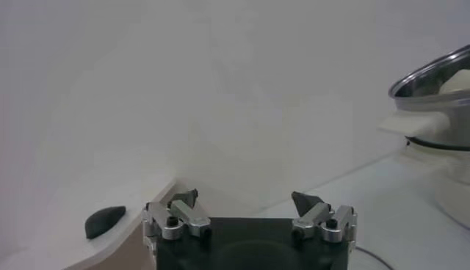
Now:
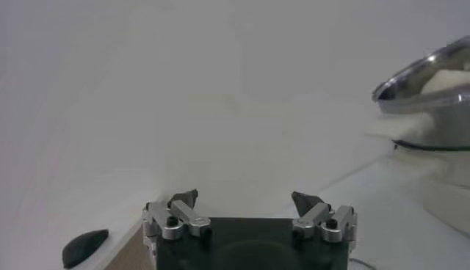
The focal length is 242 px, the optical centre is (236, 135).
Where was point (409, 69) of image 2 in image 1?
[429, 66]
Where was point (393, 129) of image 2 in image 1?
[408, 126]
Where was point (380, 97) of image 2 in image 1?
[396, 94]
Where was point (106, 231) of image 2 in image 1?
[124, 208]
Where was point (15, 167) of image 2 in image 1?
[39, 144]
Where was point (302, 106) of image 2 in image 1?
[317, 98]
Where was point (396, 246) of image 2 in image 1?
[401, 239]
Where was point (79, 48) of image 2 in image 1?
[102, 31]
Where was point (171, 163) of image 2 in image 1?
[185, 147]
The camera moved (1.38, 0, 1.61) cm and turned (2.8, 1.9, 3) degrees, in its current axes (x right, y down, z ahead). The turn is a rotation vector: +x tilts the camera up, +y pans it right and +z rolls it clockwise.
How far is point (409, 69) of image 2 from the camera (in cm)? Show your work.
Match in image 1: (429, 66)
Lens distortion: small
Without the rotation = (429, 66) rotated by (-2.8, -1.9, -3) degrees = (410, 71)
Disparity in y = 71 - 69 = 2 px, too small to triangulate
Depth by eye ~ 42.1 cm
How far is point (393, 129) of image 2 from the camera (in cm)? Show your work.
Match in image 1: (408, 126)
Lens distortion: small
Without the rotation = (408, 126) rotated by (-2.8, -1.9, -3) degrees = (396, 129)
Disparity in x = 396 - 393 = 3 px, too small to triangulate
Depth by eye ~ 29.1 cm
